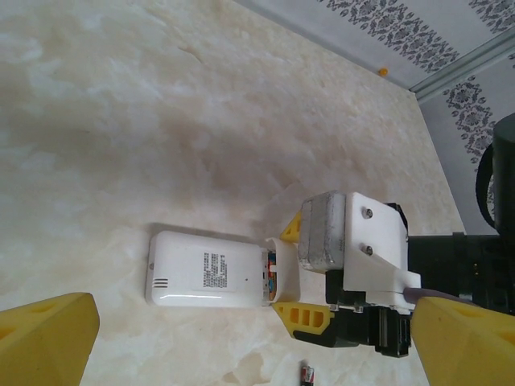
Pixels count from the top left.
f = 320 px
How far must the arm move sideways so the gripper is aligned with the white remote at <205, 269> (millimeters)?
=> About 37 millimeters to the left.
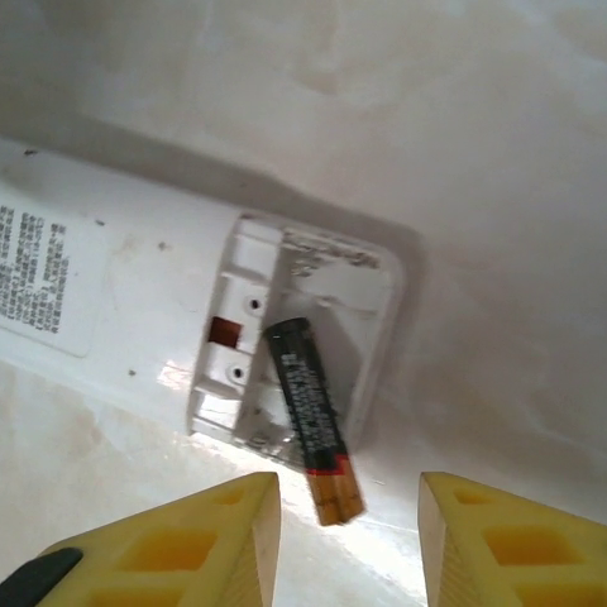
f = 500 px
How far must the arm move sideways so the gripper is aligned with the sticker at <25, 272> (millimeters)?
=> About 77 millimeters to the left.
